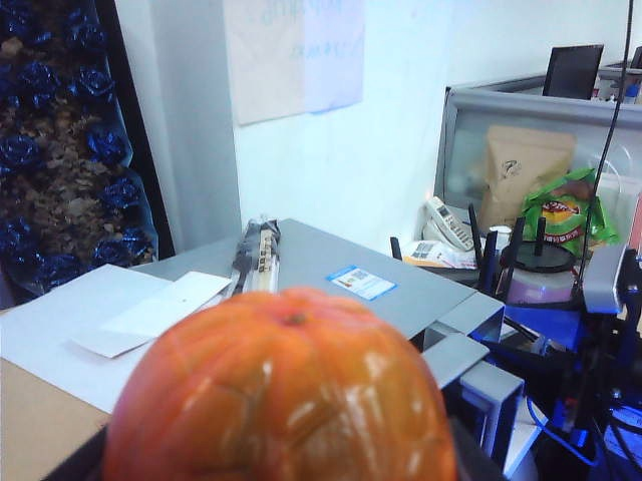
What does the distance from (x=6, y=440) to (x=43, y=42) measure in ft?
1.60

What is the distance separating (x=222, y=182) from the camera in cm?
71.9

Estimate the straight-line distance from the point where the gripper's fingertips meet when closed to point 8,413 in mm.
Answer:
298

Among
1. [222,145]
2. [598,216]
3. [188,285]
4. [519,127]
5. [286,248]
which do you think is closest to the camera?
[188,285]

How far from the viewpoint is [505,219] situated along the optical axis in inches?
41.69

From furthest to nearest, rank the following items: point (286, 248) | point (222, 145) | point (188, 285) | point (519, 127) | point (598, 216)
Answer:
point (519, 127), point (598, 216), point (222, 145), point (286, 248), point (188, 285)

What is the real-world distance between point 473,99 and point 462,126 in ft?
0.25

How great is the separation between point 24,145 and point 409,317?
1.623 feet

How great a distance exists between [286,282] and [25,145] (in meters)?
0.37

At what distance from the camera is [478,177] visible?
125.6 centimetres

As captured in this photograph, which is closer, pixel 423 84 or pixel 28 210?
pixel 28 210

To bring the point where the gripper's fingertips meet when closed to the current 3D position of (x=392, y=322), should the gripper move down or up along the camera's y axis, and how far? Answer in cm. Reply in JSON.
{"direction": "down", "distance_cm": 3.4}

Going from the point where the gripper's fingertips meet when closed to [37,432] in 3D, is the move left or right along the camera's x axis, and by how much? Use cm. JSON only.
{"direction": "left", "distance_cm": 17.4}

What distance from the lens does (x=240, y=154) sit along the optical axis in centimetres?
67.8

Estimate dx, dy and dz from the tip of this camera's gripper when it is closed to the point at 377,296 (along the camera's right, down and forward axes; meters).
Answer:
(0.056, 0.016, 0.354)

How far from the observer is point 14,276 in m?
0.54

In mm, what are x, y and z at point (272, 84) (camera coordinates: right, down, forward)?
(-86, -235, 682)

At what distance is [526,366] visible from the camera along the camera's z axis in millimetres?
381

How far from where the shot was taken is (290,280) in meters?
0.47

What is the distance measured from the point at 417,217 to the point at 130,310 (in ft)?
2.77

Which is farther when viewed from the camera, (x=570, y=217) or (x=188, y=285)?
(x=570, y=217)

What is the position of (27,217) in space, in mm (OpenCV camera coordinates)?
(-364, -28, 550)

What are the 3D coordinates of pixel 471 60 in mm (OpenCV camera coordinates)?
(395, -504, 1273)

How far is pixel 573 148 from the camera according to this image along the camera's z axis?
0.97 meters

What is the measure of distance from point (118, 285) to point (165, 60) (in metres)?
0.43

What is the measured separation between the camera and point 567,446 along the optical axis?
2.223 ft

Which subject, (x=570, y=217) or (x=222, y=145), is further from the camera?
(x=570, y=217)
